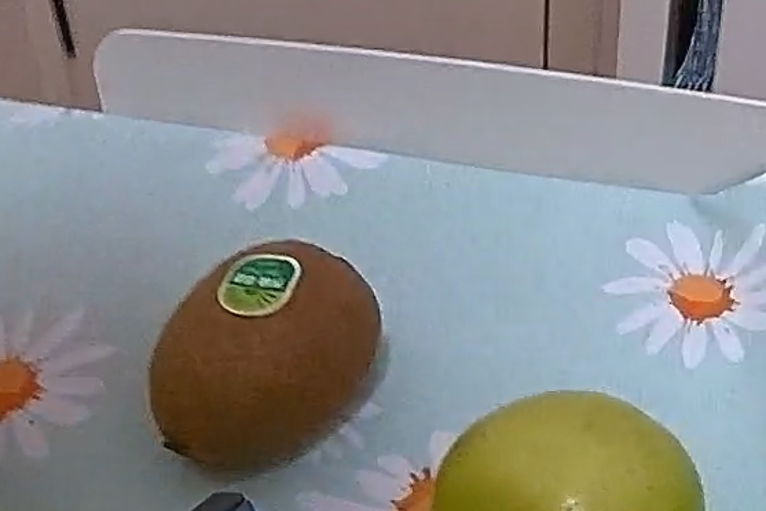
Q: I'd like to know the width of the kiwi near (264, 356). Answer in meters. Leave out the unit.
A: 0.062
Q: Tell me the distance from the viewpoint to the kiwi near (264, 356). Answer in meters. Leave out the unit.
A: 0.229
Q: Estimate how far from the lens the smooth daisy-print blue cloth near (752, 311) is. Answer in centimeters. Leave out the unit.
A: 27.8
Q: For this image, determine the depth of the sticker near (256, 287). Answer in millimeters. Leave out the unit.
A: 238
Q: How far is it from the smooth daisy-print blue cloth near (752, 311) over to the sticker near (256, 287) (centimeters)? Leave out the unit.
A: 13.3
